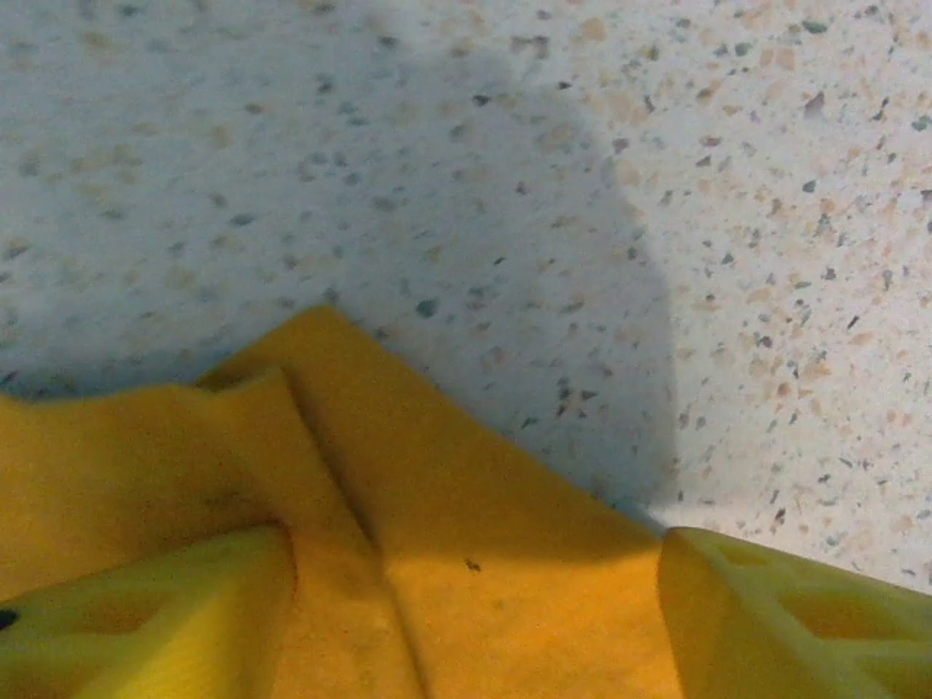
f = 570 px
For alignment with the mustard cloth at pixel x=463, y=575, how should the TCP move sideways and vertically in the tool frame? I need it in mm.
2 mm left and 6 mm down
how far away is the mustard cloth at pixel x=463, y=575 from the camera in this shot
I need it in mm.
97 mm
